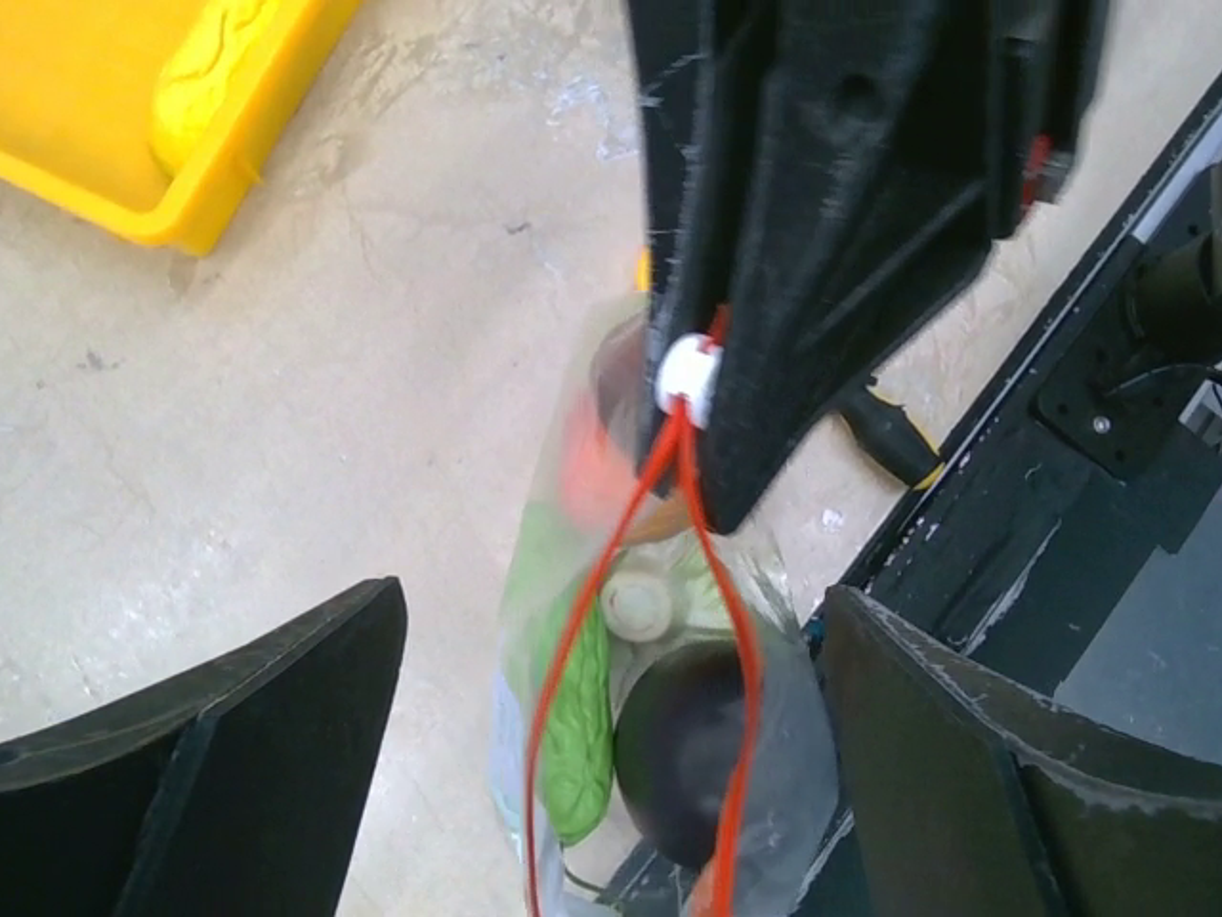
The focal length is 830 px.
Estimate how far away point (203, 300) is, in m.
0.43
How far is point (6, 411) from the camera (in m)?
0.41
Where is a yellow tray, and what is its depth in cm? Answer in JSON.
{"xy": [14, 86], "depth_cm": 43.6}
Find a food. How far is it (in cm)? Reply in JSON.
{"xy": [205, 62], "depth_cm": 40.0}
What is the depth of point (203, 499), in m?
0.41
